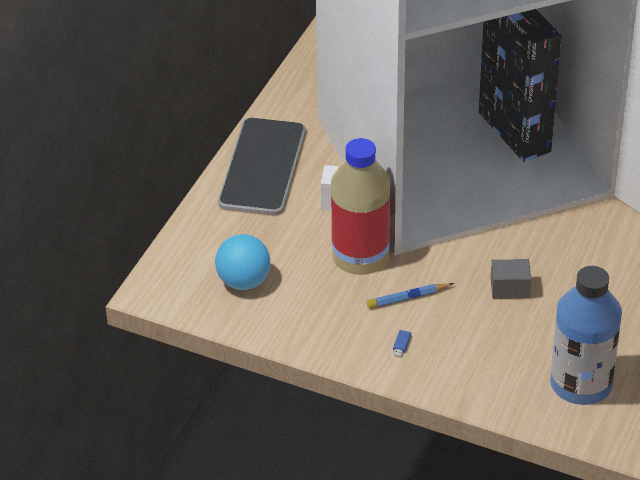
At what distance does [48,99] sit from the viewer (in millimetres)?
2348

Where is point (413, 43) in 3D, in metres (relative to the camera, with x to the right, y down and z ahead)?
(0.103, -0.217, 2.269)

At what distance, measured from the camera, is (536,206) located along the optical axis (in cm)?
217.6

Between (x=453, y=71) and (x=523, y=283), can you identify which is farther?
(x=453, y=71)

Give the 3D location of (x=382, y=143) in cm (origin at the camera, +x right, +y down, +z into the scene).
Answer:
(6.3, -9.8, 207.5)

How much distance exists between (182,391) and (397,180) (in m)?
1.04

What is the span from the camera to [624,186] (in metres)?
2.17

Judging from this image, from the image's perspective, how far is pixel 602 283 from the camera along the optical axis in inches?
74.78

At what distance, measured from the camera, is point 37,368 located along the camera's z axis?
99.47 inches

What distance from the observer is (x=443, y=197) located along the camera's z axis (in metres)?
2.19

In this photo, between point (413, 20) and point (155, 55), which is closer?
point (413, 20)

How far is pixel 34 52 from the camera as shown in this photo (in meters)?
2.28

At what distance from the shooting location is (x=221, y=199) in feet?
7.18

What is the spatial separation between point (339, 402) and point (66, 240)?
73.5cm

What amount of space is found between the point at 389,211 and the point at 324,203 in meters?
0.12

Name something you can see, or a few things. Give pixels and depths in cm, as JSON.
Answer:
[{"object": "block", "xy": [510, 279], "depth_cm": 206.8}, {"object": "plug", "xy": [401, 342], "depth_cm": 203.8}]

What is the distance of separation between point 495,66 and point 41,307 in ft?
2.15

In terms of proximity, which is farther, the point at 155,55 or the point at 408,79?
the point at 155,55
